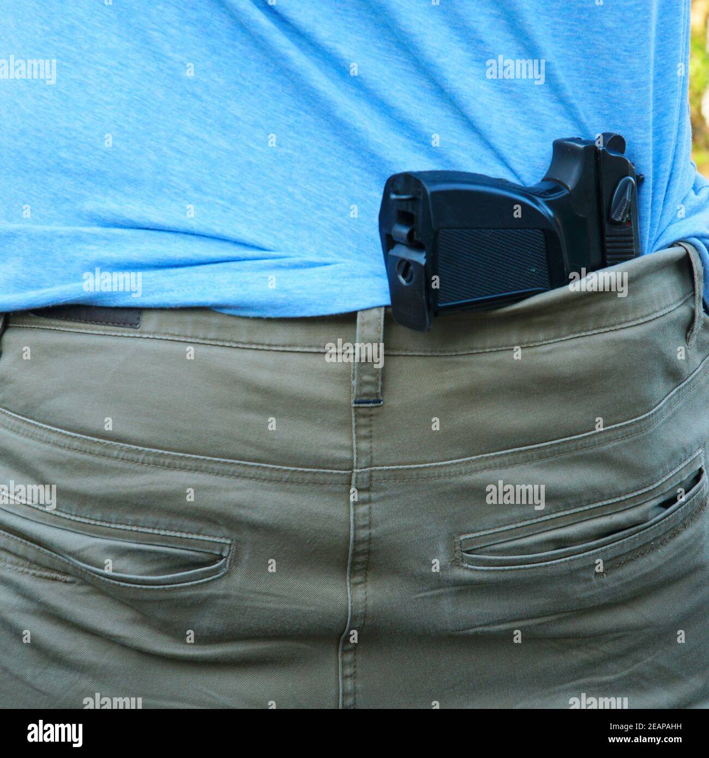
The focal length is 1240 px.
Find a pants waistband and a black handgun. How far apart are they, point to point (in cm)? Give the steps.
Pants waistband: pixel (446, 332), depth ≈ 60.8 cm
Black handgun: pixel (506, 229), depth ≈ 60.2 cm
Gap in the image plane ≈ 5.8 cm
Depth gap = 60.8 − 60.2 = 0.6 cm
Distance = √(gap in the image plane² + depth gap²) = √(5.8² + 0.6²) = 5.8 cm
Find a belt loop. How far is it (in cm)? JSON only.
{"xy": [697, 291], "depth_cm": 64.8}
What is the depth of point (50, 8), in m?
0.624
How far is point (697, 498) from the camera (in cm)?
66.3
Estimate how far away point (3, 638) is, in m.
0.642
